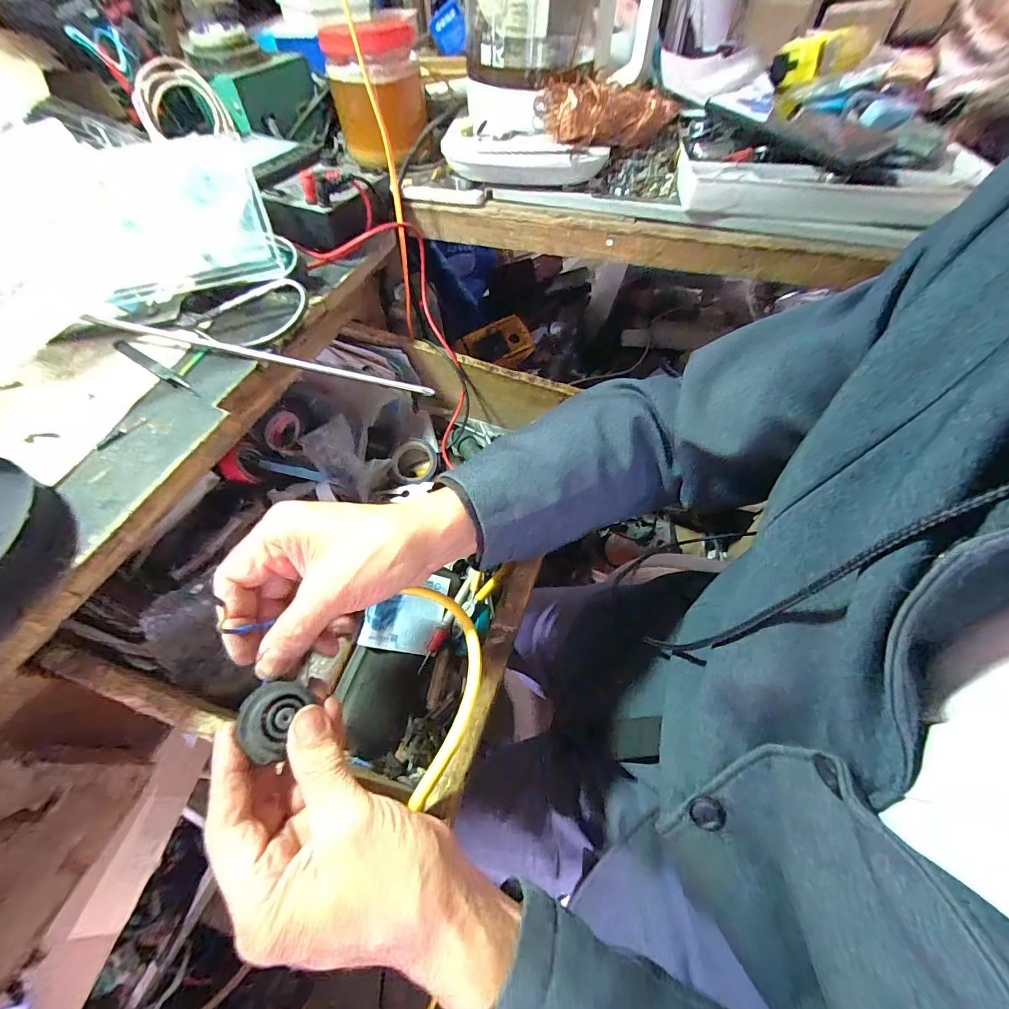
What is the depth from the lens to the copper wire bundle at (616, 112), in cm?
42.0
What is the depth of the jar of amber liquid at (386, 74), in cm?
43.5
